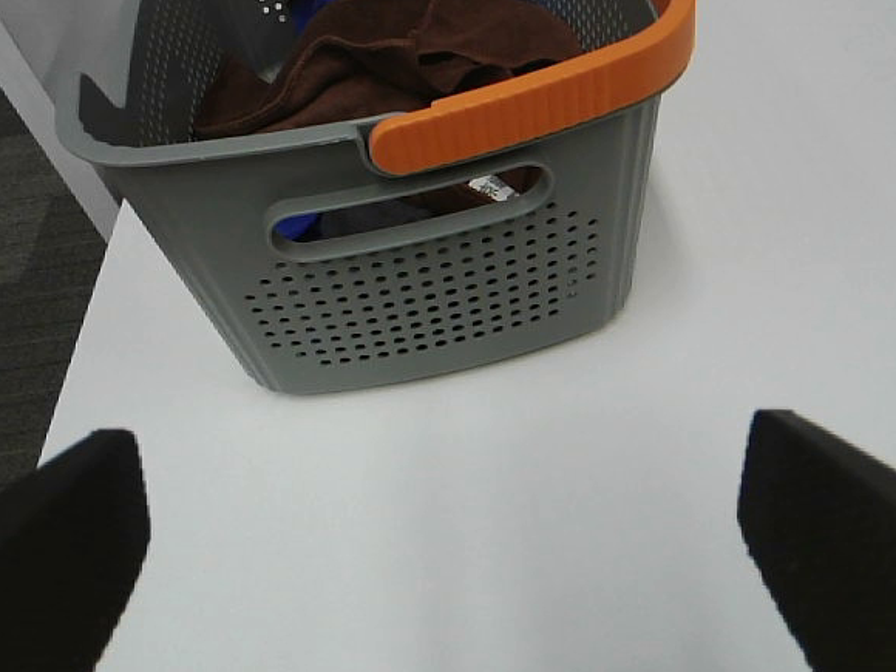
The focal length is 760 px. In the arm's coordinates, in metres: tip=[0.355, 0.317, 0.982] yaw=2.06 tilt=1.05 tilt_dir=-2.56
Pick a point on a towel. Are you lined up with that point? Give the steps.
Towel: pixel (410, 53)
Spot straight below the gripper: below the image
Gap right in the image ≈ -0.035 m
Gap up in the image ≈ 0.327 m
Image right, in the arm's axes = (cos(yaw), sin(yaw)) = (cos(2.06), sin(2.06)) = (-0.470, 0.883)
Image up, in the arm's axes = (-sin(yaw), cos(yaw)) = (-0.883, -0.470)
Move = gap right × image right + gap up × image up = -0.035 × (-0.470, 0.883) + 0.327 × (-0.883, -0.470) = (-0.272, -0.185) m
New position = tip + move = (0.355, 0.317) + (-0.272, -0.185) = (0.083, 0.132) m
Length of the move = √((-0.272)² + (-0.185)²) = 0.329 m
Lined up (within 0.02 m)? 0.329 ≥ 0.02, so no
